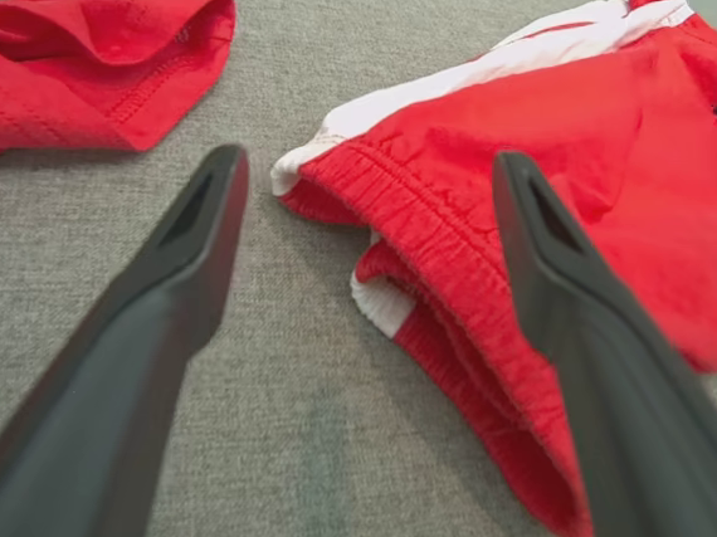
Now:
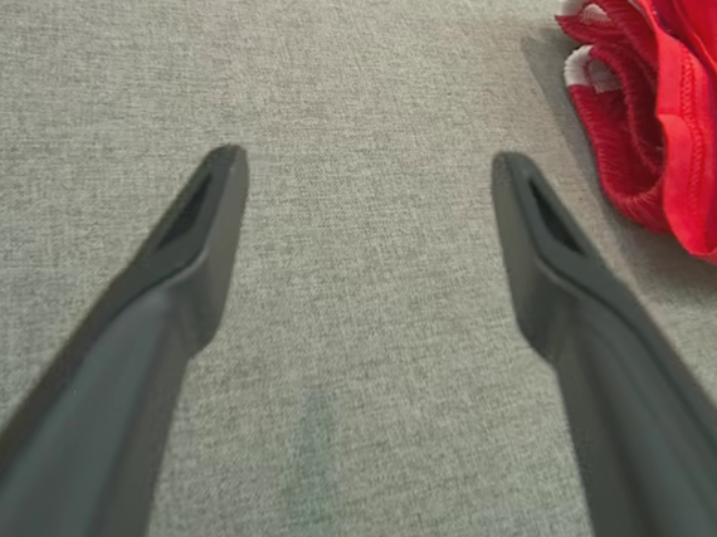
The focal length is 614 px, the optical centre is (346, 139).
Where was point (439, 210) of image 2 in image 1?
hidden
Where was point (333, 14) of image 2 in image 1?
hidden
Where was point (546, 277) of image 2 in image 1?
on the gripper
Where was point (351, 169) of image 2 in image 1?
hidden
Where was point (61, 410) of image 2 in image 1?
on the gripper
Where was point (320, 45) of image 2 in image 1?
hidden
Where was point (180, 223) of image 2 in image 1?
on the gripper
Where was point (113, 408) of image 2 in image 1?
on the gripper
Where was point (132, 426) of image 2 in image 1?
on the gripper
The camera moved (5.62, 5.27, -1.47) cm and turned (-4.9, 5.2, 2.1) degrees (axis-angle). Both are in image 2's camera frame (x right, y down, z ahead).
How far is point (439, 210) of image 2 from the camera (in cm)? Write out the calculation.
Same point in image 1: hidden, so can't triangulate
Estimated depth ≈ 19.5 cm
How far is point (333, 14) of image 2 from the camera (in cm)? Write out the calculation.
Same point in image 1: hidden, so can't triangulate
Estimated depth ≈ 23.3 cm
